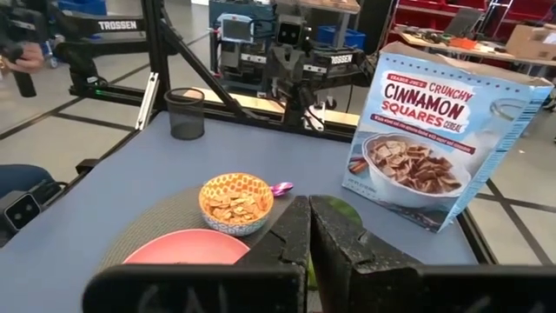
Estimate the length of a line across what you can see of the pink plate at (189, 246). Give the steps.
Real size ≈ 14.3 cm
Opposite edges: (142, 246), (247, 246)
Size in the image = 247 - 142 = 105 px
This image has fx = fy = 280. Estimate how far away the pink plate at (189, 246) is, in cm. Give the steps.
Distance from the camera = focal length × real size / size in the image = 280 × 14.3 / 105 = 38.1 cm
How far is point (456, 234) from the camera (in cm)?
51.3
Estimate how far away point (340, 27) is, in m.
2.996
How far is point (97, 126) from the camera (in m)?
2.260
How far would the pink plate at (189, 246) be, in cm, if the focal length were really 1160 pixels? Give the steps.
Distance from the camera = focal length × real size / size in the image = 1160 × 14.3 / 105 = 158.0 cm
